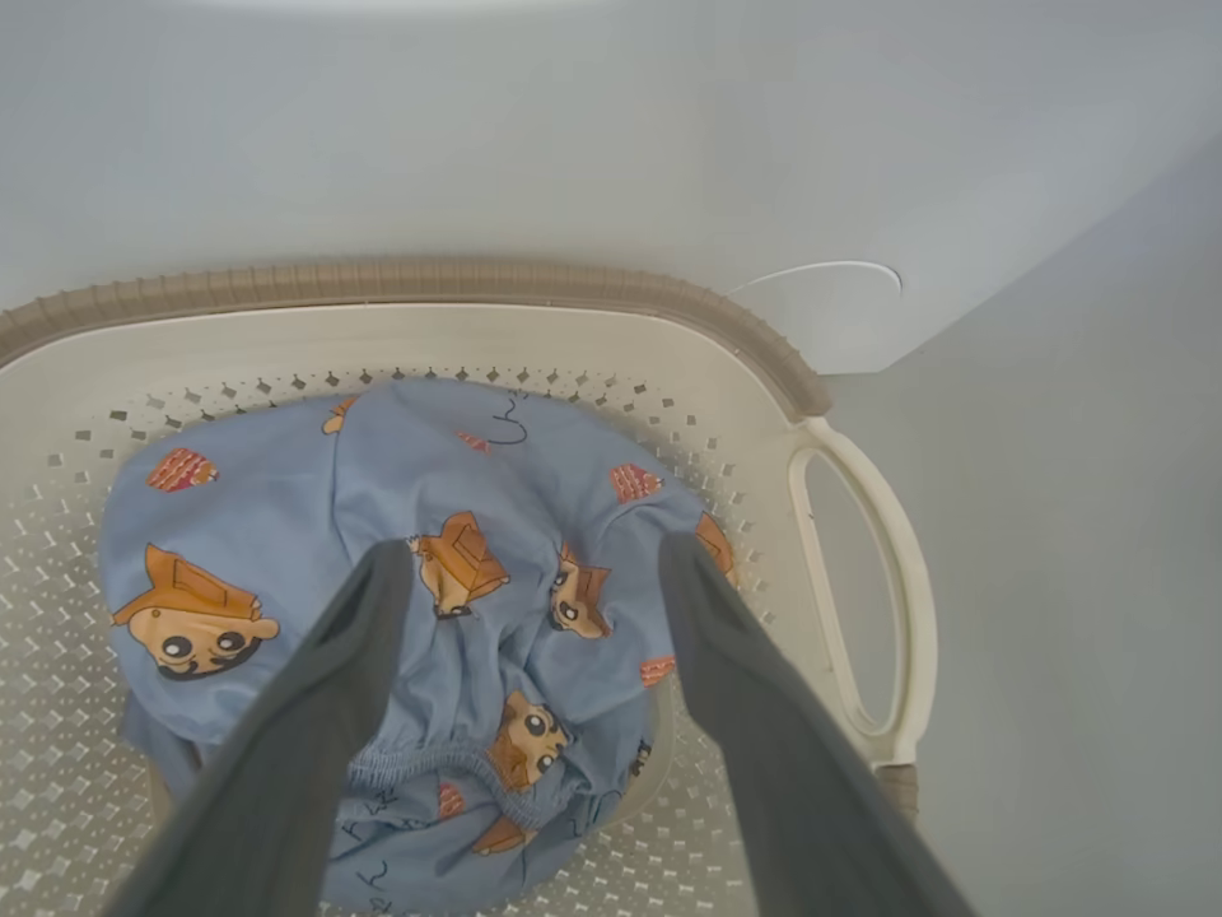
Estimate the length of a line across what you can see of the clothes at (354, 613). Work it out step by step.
Physical size ≈ 22.5 cm
Edge pixels: (106, 508), (652, 739)
Size in the image = √((652 - 106)² + (739 - 508)²) = 593 px
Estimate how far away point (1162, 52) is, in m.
0.16
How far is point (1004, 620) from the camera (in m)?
0.35
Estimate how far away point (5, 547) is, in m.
0.19
